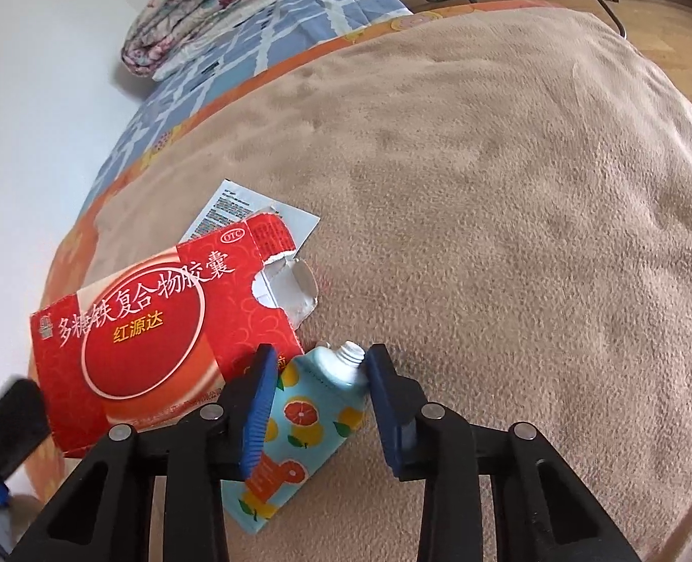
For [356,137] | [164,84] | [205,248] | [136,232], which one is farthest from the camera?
[164,84]

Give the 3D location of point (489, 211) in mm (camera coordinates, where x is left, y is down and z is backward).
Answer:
(-64, -30, -126)

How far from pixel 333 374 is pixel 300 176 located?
0.412 ft

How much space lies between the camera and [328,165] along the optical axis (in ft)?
0.581

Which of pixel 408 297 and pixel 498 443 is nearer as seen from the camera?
pixel 498 443

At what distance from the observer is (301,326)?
14.3cm

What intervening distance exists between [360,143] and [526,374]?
0.150 m

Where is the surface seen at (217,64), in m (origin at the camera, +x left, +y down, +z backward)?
(0.285, -0.496, -0.545)

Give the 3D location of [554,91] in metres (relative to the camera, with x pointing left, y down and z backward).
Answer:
(-0.129, -0.112, -0.131)

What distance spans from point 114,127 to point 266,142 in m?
1.081

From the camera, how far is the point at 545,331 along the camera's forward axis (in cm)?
10.0

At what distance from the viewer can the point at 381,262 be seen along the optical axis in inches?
5.46

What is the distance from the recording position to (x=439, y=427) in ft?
0.234

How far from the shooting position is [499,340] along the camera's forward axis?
4.20 inches

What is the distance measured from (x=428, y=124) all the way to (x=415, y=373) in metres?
0.134

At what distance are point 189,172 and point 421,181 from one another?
0.213 m

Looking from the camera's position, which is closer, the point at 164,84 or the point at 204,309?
the point at 204,309

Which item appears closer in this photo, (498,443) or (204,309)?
(498,443)

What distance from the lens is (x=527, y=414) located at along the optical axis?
0.092m

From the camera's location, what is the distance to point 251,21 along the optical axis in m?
0.670

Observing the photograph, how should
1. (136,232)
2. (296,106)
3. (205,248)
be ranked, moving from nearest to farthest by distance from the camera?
(205,248) < (296,106) < (136,232)

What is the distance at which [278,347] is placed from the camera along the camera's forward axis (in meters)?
0.121

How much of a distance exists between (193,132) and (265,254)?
249mm
